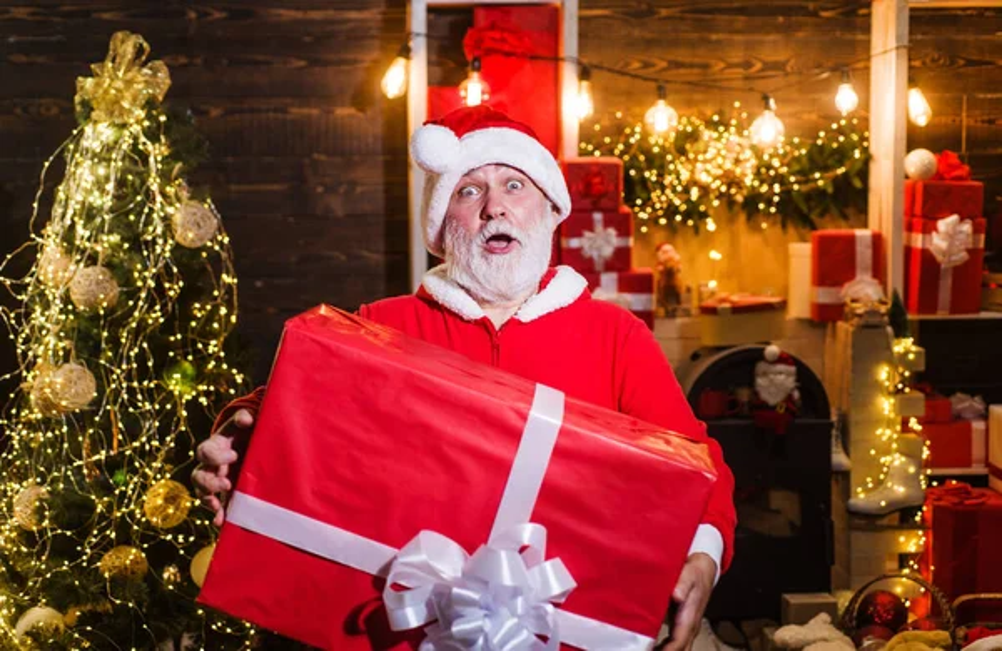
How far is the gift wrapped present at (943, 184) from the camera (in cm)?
441.8
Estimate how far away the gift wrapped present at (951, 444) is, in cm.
457.4
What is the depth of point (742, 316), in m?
4.344
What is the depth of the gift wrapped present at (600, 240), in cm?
420.7
